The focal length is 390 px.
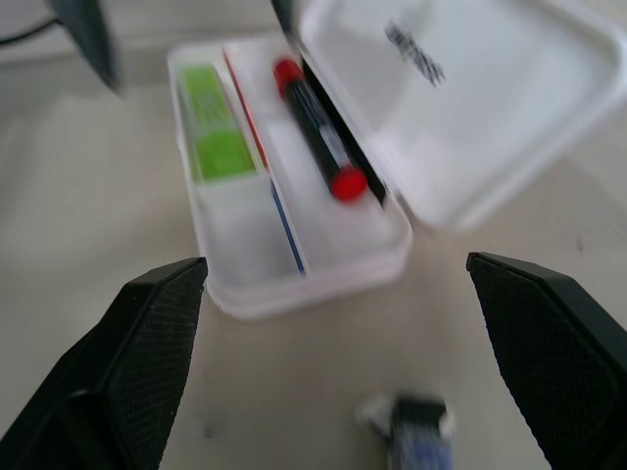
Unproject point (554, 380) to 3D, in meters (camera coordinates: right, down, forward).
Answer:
(0.043, 0.025, 0.067)

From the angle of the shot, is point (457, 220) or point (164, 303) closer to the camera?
point (164, 303)

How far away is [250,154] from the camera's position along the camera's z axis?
20.7cm

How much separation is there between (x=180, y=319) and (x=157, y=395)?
1.7 centimetres

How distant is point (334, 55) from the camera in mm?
252

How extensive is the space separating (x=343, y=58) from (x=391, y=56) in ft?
0.133

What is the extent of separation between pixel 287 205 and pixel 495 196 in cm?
9.5

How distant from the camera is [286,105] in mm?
246

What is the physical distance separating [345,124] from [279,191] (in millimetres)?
58

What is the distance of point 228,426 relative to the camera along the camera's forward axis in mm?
124

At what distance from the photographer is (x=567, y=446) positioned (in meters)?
0.064

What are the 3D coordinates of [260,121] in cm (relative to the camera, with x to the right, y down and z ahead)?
(-3.0, -7.0, 23.8)

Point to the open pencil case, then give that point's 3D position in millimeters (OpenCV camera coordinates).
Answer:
(294, 270), at (-6, 15, 169)

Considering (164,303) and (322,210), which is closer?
(164,303)

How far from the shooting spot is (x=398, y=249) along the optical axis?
0.170m

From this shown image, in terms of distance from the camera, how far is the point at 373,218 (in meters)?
0.186

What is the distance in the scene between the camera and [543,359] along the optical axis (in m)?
0.070

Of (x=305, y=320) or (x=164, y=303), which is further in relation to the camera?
(x=305, y=320)
